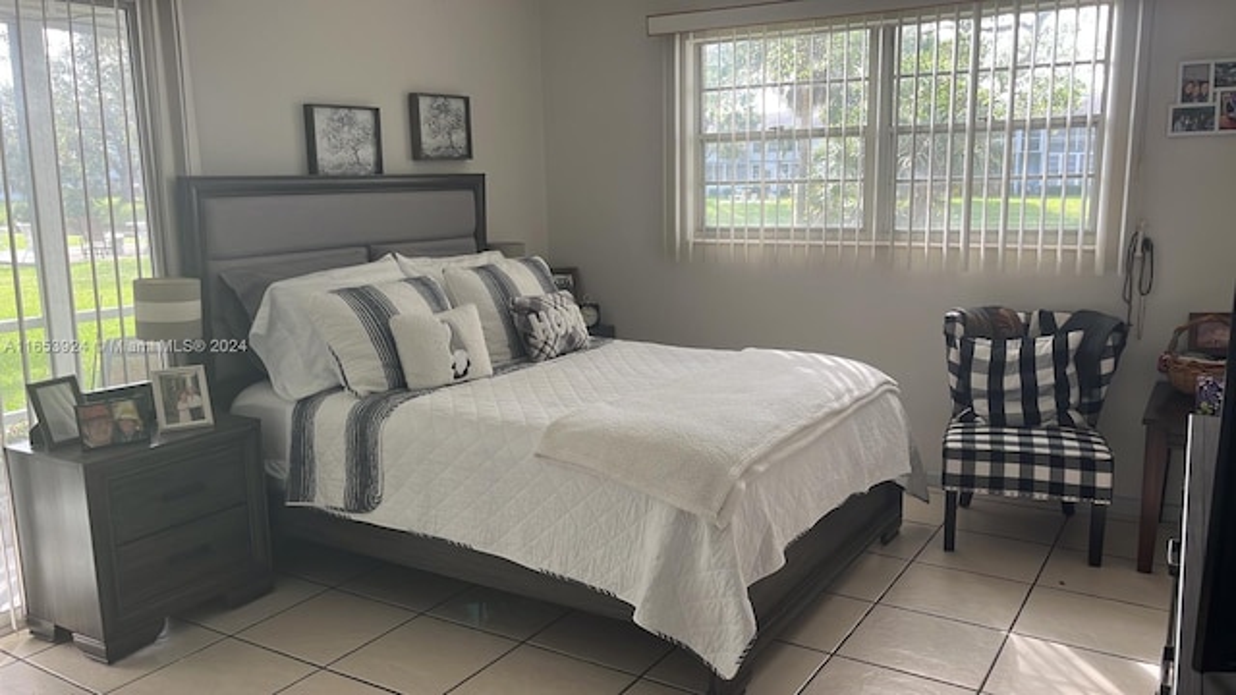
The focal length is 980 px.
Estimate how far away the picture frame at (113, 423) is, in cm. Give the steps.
Endpoints: (78, 427), (145, 416)
Actual span ≈ 21.0 cm
Span in pixels = √((145 - 78)² + (427 - 416)²) = 68 px
Depth = focal length · actual span / span in pixels = 980 · 21.0 / 68 = 302.6 cm
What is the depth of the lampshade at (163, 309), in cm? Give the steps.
Endpoints: (133, 309), (201, 309)
Actual span ≈ 22.2 cm
Span in pixels = 201 - 133 = 68 px
Depth = focal length · actual span / span in pixels = 980 · 22.2 / 68 = 319.9 cm
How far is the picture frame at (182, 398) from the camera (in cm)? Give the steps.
Endpoints: (176, 366), (186, 429)
Actual span ≈ 20.8 cm
Span in pixels = √((186 - 176)² + (429 - 366)²) = 64 px
Depth = focal length · actual span / span in pixels = 980 · 20.8 / 64 = 318.5 cm
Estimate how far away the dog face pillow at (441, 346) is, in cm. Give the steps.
Endpoints: (397, 355), (485, 337)
Actual span ≈ 31.4 cm
Span in pixels = √((485 - 397)² + (355 - 337)²) = 90 px
Depth = focal length · actual span / span in pixels = 980 · 31.4 / 90 = 341.9 cm
